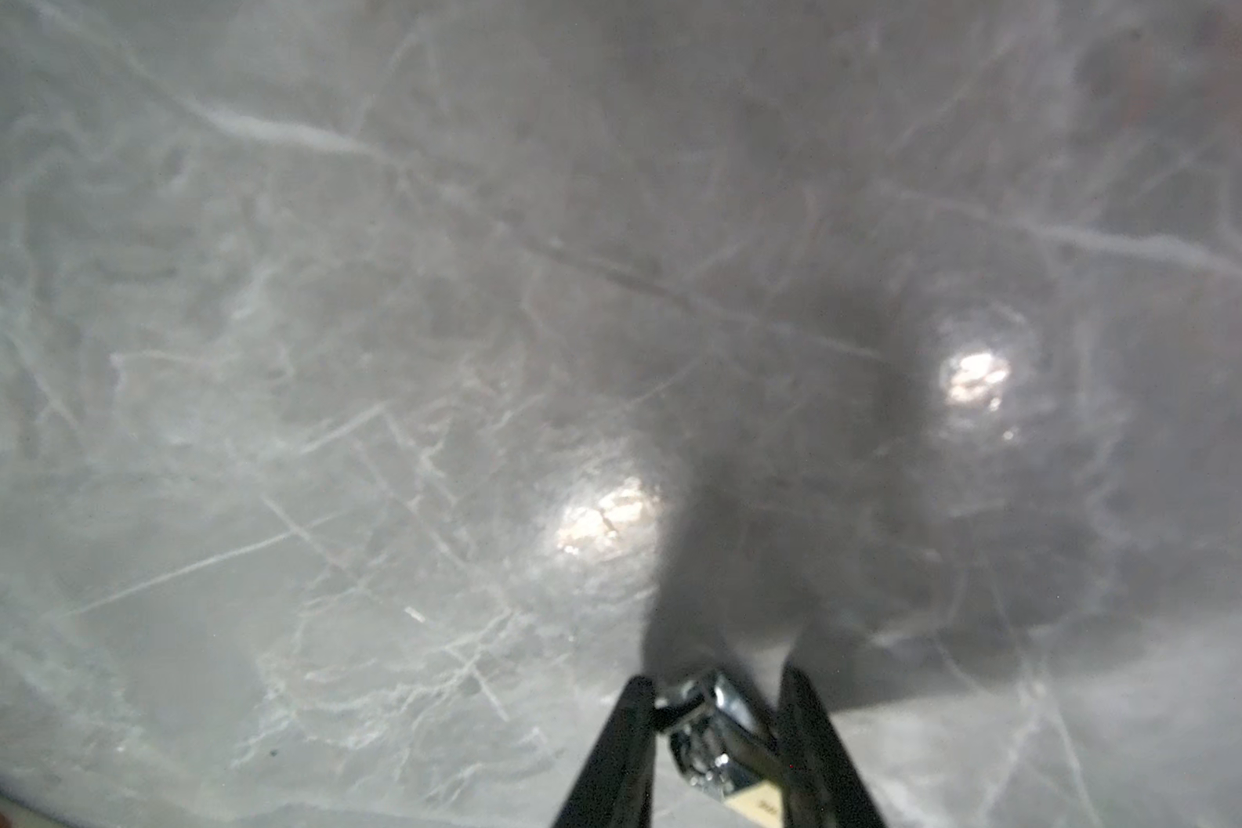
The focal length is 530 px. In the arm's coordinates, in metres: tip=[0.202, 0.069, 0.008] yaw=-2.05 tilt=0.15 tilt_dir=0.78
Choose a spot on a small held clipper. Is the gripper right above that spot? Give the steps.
Small held clipper: pixel (711, 736)
Going straight down, the gripper lands at: (693, 707)
Gap right in the image ≈ 0.003 m
Gap up in the image ≈ -0.004 m
Image right, in the arm's axes = (cos(yaw), sin(yaw)) = (cos(-2.05), sin(-2.05)) = (-0.461, -0.887)
Image up, in the arm's axes = (-sin(yaw), cos(yaw)) = (0.887, -0.461)
Move = gap right * image right + gap up * image up = 0.003 * (-0.461, -0.887) + (-0.004) * (0.887, -0.461) = (-0.005, -0.001) m
Target = tip + move = (0.202, 0.069) + (-0.005, -0.001) = (0.197, 0.068) m
Distance to move = sqrt((-0.005)^2 + (-0.001)^2) = 0.005 m
Lined up (within 0.02 m)? 0.005 < 0.02, so yes
